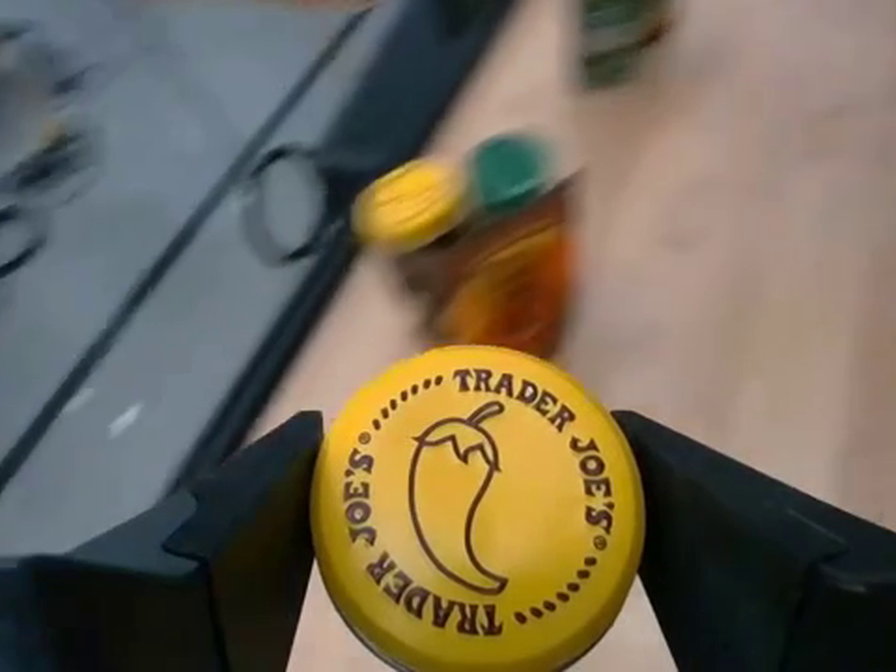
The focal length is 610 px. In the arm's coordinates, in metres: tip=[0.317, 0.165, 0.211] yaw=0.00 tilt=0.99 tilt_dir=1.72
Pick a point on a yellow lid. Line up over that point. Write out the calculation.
Yellow lid: at (476, 516)
Spot straight below the gripper: (466, 447)
Gap right in the image ≈ 0.003 m
Gap up in the image ≈ -0.020 m
Image right, in the arm's axes = (cos(yaw), sin(yaw)) = (cos(0.00), sin(0.00)) = (1.000, 0.000)
Image up, in the arm's axes = (-sin(yaw), cos(yaw)) = (0.000, 1.000)
Move = gap right × image right + gap up × image up = 0.003 × (1.000, 0.000) + (-0.020) × (0.000, 1.000) = (0.003, -0.020) m
New position = tip + move = (0.317, 0.165) + (0.003, -0.020) = (0.320, 0.145) m
Length of the move = √(0.003² + (-0.020)²) = 0.02022 m
Lined up to begin with (within 0.02 m)? 0.02022 ≥ 0.02, so no
